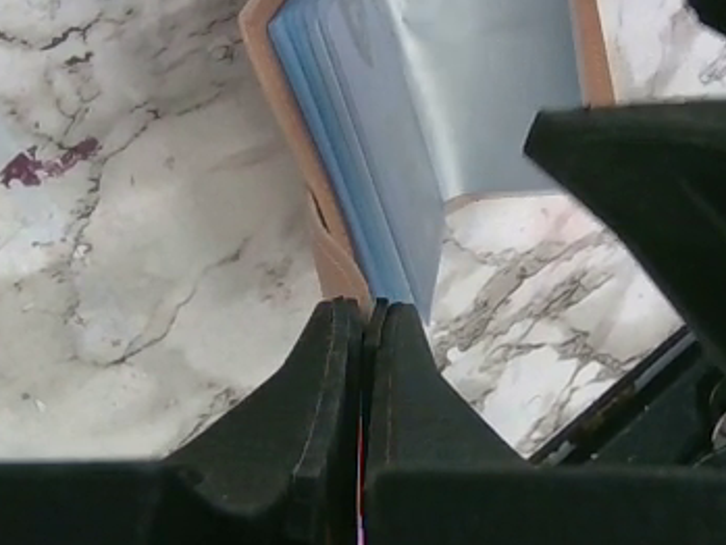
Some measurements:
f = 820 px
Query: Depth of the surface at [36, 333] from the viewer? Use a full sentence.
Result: From where the picture was taken, the surface at [36, 333] is about 9 in away.
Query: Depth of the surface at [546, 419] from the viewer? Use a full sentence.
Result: From where the picture was taken, the surface at [546, 419] is about 14 in away.
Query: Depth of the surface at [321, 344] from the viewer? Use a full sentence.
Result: From where the picture was taken, the surface at [321, 344] is about 5 in away.
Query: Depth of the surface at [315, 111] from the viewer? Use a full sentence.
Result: From where the picture was taken, the surface at [315, 111] is about 7 in away.
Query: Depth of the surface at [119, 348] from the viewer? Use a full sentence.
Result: From where the picture was taken, the surface at [119, 348] is about 9 in away.
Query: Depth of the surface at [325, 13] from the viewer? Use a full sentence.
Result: From where the picture was taken, the surface at [325, 13] is about 7 in away.
